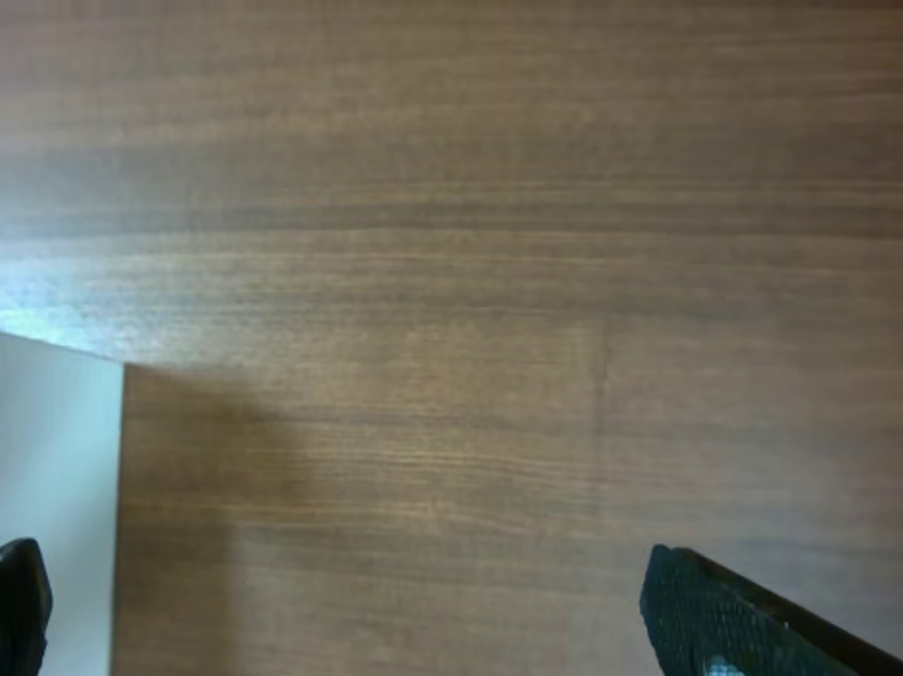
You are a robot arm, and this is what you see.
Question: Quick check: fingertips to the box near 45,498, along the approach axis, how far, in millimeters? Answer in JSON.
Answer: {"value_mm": 133}

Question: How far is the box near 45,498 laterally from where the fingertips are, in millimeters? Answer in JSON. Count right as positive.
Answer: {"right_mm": -131}

